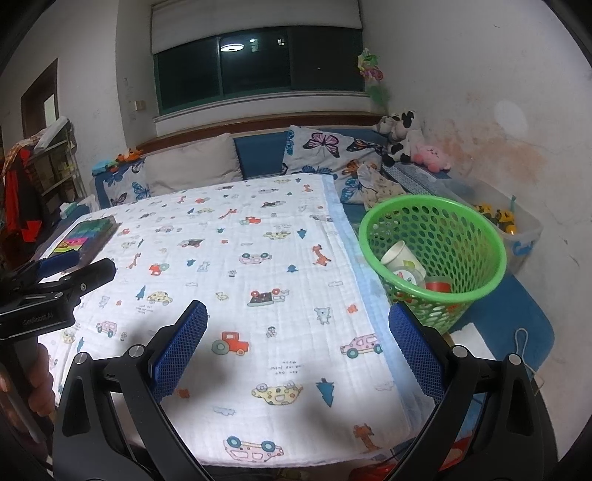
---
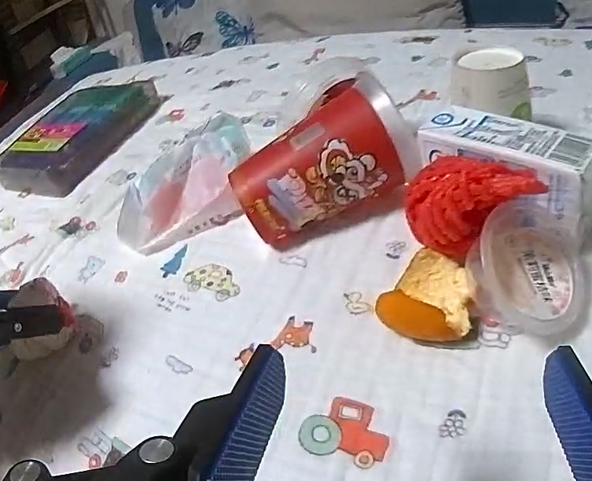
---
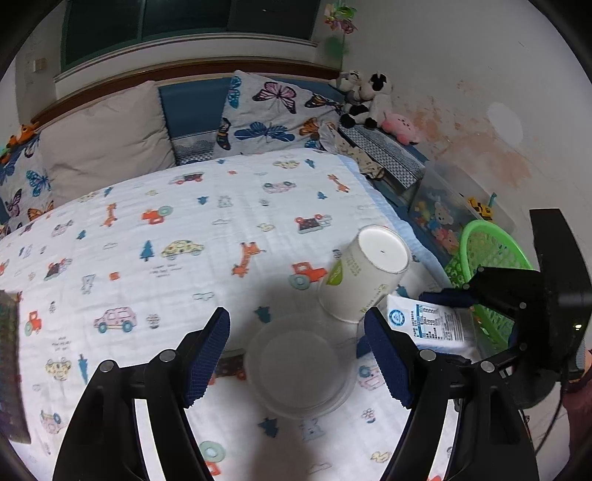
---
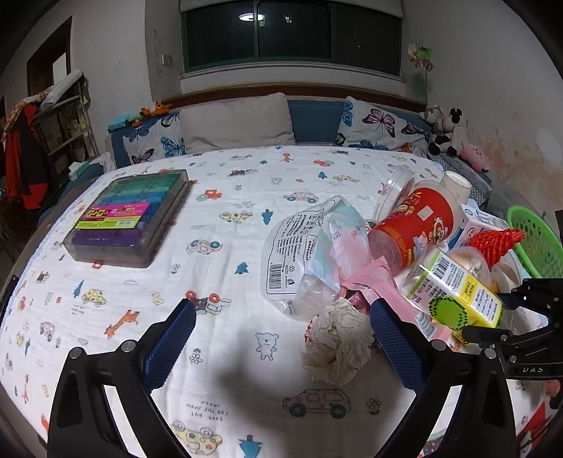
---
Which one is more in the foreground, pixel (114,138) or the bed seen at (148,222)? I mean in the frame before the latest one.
the bed seen at (148,222)
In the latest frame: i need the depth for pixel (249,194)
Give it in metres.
approximately 0.355 m
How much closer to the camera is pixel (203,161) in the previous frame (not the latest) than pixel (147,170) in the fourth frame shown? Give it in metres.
0.109 m
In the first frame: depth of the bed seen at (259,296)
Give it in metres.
approximately 0.303 m
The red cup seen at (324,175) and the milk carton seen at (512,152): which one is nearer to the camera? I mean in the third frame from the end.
the milk carton
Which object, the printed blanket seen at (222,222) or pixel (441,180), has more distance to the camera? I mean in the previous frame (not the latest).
pixel (441,180)
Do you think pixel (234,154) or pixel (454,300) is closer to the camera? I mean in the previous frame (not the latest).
pixel (454,300)
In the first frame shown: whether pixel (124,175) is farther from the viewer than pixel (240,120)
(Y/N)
N
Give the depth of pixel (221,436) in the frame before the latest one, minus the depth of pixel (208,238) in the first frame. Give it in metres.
-0.297 m
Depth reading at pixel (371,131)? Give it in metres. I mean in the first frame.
approximately 1.340 m
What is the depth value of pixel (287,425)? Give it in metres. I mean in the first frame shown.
approximately 0.160 m
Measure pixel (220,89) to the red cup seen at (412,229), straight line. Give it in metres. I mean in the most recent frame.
approximately 1.536 m
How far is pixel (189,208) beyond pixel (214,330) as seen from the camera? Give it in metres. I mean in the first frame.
approximately 0.309 m
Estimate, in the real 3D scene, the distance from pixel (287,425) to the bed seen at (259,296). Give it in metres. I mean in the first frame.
approximately 0.177 m
